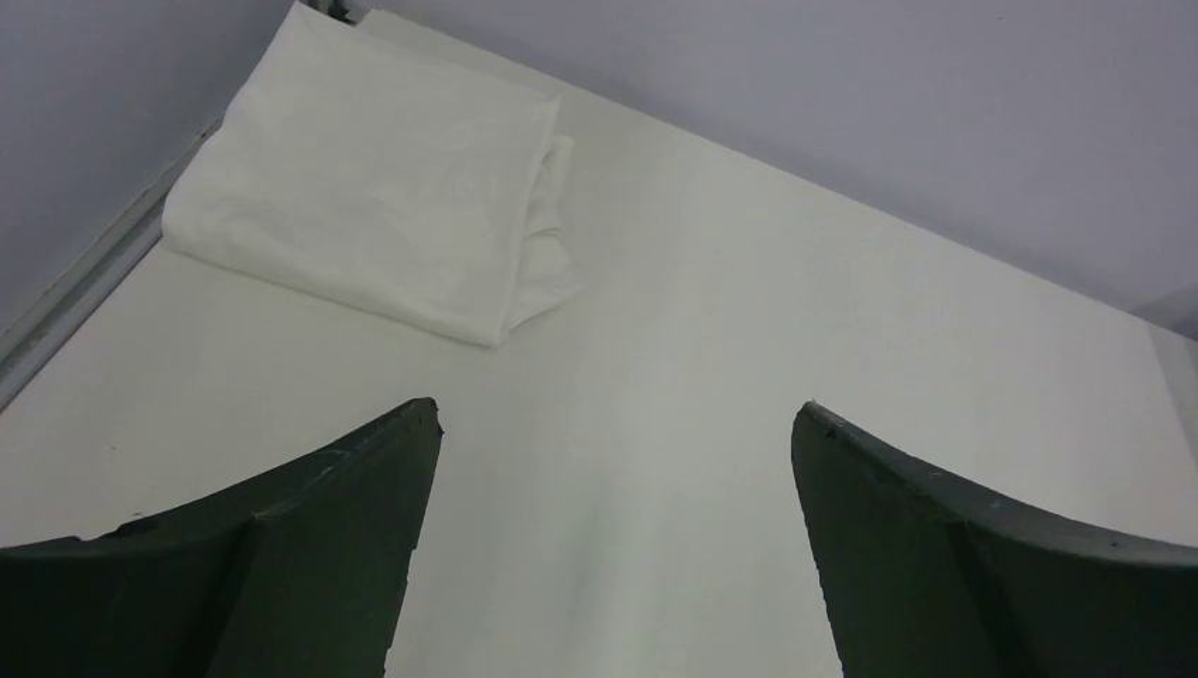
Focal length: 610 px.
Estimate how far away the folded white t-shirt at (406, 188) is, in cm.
40.3
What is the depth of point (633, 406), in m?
0.413
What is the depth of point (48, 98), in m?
0.345
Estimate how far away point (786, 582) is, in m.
0.377
